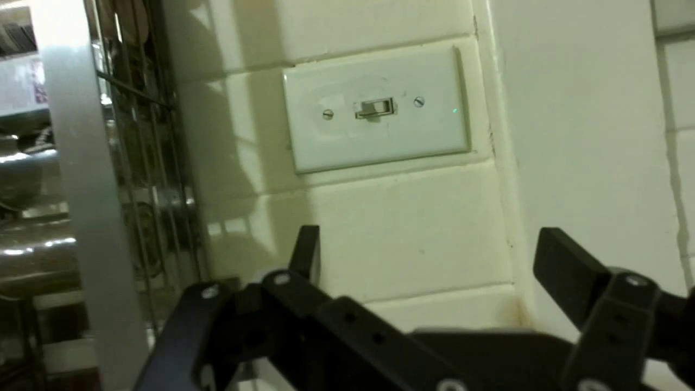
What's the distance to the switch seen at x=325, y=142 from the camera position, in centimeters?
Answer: 26.5
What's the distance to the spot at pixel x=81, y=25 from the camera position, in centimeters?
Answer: 18.2
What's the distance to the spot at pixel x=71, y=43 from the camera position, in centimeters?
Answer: 18.2
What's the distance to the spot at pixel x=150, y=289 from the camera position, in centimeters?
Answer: 20.8
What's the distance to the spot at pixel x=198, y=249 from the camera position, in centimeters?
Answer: 26.5
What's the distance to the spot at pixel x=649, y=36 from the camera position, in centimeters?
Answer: 23.6
